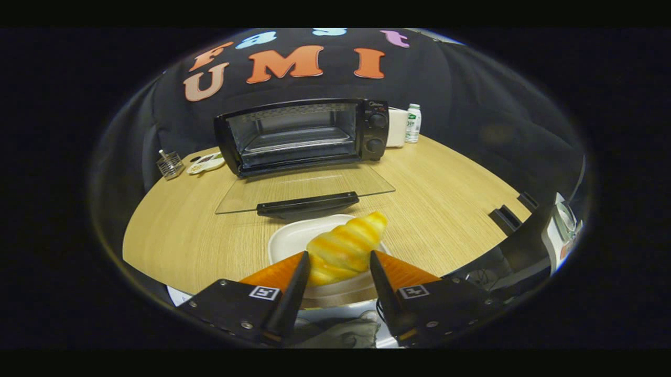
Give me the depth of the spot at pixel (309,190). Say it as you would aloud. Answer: Thirteen inches
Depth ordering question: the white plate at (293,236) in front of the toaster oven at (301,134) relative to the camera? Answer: Yes
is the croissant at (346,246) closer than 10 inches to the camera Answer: Yes
